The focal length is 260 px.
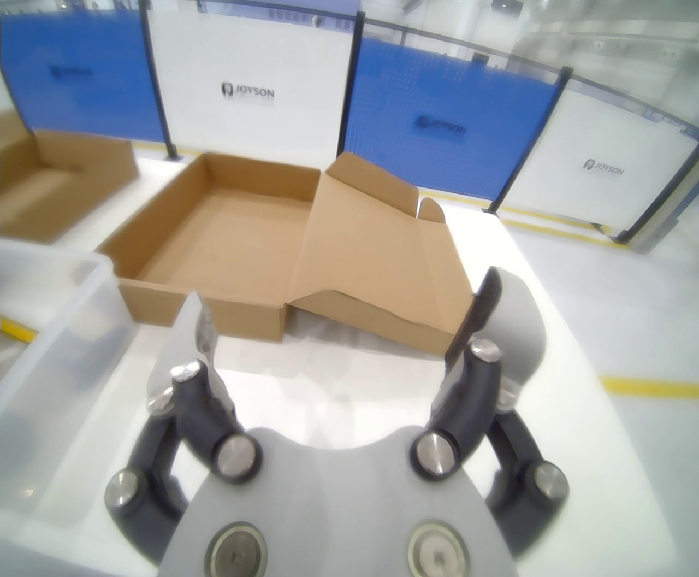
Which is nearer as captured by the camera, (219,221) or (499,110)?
(219,221)

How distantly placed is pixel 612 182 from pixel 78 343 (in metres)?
3.52

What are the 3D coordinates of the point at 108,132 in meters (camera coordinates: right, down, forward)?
(-2.126, -1.332, 2.231)

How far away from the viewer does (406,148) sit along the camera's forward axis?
7.100 feet

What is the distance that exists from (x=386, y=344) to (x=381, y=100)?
2159 millimetres

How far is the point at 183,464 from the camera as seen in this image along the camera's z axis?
20.8 cm

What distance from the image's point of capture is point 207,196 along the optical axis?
1.556ft

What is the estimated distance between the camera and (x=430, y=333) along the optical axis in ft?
0.87

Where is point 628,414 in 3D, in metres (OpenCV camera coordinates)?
(1.499, 0.708, 1.260)

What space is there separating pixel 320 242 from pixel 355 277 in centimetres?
6.3

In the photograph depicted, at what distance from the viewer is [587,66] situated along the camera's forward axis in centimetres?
170.2

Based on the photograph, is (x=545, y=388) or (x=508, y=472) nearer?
(x=508, y=472)

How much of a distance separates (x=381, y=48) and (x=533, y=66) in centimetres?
109.8

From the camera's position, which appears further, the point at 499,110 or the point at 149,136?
the point at 149,136

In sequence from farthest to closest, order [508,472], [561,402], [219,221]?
1. [219,221]
2. [561,402]
3. [508,472]

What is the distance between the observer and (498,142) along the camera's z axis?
2.10 meters

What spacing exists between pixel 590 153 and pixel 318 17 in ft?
7.88

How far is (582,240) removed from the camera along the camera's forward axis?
244.4cm

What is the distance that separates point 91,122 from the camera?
2.16 meters

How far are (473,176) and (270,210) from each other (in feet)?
7.80

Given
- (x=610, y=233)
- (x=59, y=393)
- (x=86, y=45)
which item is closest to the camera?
(x=59, y=393)

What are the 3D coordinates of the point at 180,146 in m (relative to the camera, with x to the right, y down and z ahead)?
(-1.464, -1.194, 2.284)

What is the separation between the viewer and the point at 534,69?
1743 mm
